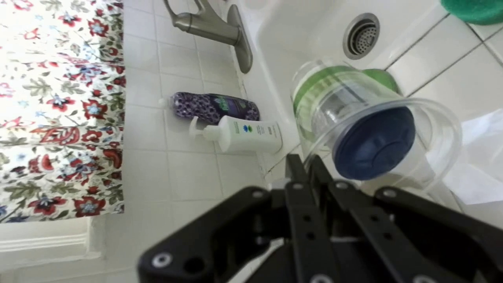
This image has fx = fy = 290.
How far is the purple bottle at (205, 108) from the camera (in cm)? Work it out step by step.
True size ≈ 22.1 cm
Edge pixels: (171, 106), (259, 112)
Apparent size = √((259 - 171)² + (112 - 106)²) = 88 px
Distance = focal length × true size / apparent size = 290 × 22.1 / 88 = 72.8 cm
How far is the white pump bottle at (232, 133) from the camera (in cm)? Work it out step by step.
True size ≈ 20.5 cm
Edge pixels: (189, 133), (281, 135)
Apparent size = √((281 - 189)² + (135 - 133)²) = 92 px
Distance = focal length × true size / apparent size = 290 × 20.5 / 92 = 64.6 cm
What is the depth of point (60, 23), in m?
0.614
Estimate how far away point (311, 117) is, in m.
0.179
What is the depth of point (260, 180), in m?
0.693
